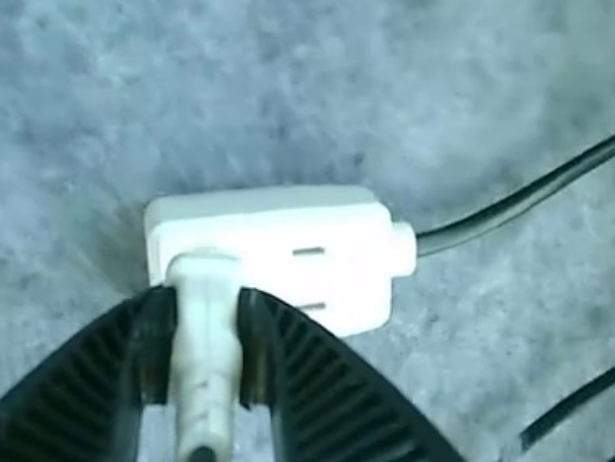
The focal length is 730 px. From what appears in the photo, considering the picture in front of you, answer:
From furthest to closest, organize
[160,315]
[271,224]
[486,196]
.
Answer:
[486,196] → [271,224] → [160,315]

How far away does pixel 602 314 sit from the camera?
19.1cm

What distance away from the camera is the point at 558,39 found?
16.7 centimetres

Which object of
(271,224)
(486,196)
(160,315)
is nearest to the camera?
(160,315)

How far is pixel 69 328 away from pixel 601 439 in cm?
13.8

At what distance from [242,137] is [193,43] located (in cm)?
2.2

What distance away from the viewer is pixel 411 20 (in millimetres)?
156

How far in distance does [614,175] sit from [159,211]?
4.30 inches

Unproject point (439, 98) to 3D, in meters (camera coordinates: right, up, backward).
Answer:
(0.029, 0.029, -0.163)

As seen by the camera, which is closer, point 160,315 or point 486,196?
point 160,315

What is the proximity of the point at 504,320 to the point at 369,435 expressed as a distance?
0.317 feet

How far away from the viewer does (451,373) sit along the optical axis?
0.603 feet

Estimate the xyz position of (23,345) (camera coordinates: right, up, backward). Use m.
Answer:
(-0.059, -0.024, -0.153)

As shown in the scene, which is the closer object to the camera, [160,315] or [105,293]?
[160,315]

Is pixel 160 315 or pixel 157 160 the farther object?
pixel 157 160

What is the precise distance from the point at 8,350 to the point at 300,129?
77mm

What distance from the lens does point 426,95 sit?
6.39 inches

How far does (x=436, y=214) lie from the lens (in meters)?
0.171

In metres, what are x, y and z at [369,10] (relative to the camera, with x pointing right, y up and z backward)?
(0.013, 0.046, -0.153)

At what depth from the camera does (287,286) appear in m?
0.148

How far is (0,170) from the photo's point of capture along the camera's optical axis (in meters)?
0.142

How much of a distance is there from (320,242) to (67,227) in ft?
0.170

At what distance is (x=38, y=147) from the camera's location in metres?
0.143
